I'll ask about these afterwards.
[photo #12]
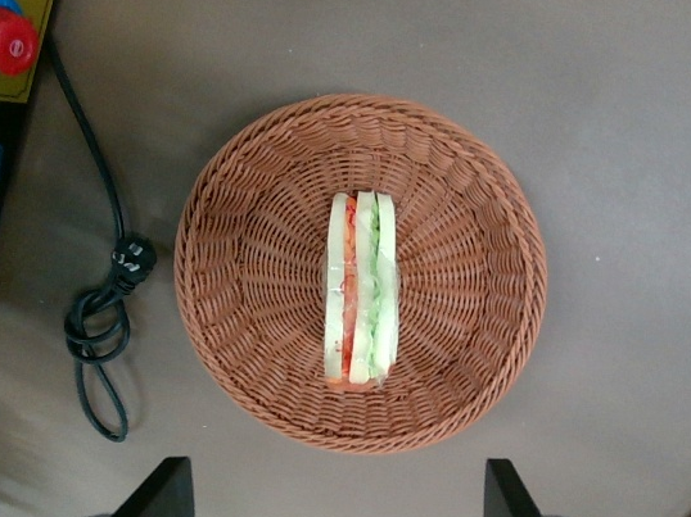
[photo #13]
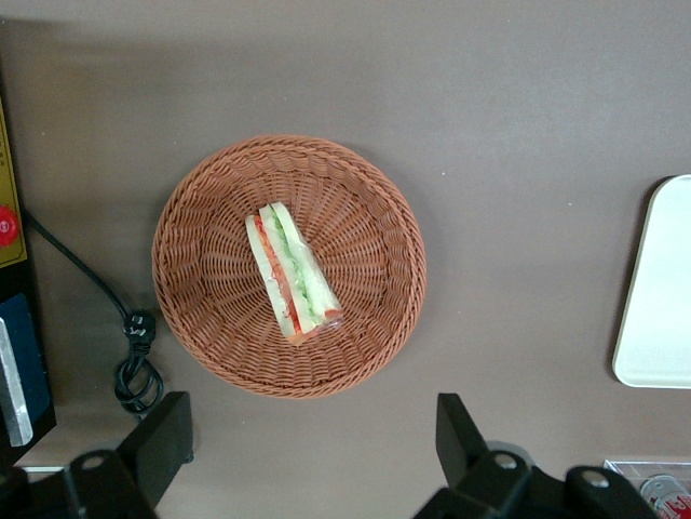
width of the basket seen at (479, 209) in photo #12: 29 centimetres
